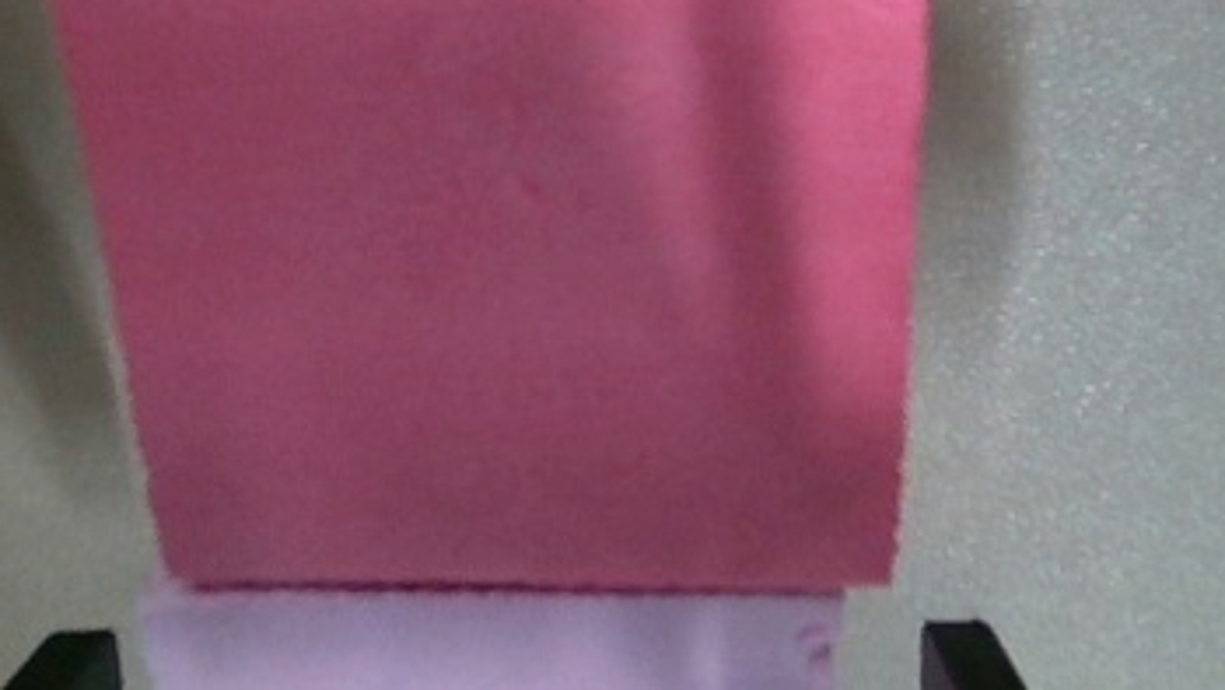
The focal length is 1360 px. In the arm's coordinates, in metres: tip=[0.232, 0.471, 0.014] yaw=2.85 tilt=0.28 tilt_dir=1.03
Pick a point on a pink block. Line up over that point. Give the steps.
Pink block: at (519, 215)
Where the gripper would land: (524, 642)
Error right in the image ≈ 0.008 m
Error up in the image ≈ 0.075 m
Image right, in the arm's axes = (cos(yaw), sin(yaw)) = (cos(2.85), sin(2.85)) = (-0.958, 0.287)
Image up, in the arm's axes = (-sin(yaw), cos(yaw)) = (-0.287, -0.958)
Move = error right · image right + error up · image up = 0.008 · (-0.958, 0.287) + 0.075 · (-0.287, -0.958) = (-0.029, -0.070) m
Goal = tip + move = (0.232, 0.471) + (-0.029, -0.070) = (0.203, 0.401) m
Length of the move = √((-0.029)² + (-0.070)²) = 0.076 m
Lined up to begin with (within 0.02 m)? 0.076 ≥ 0.02, so no
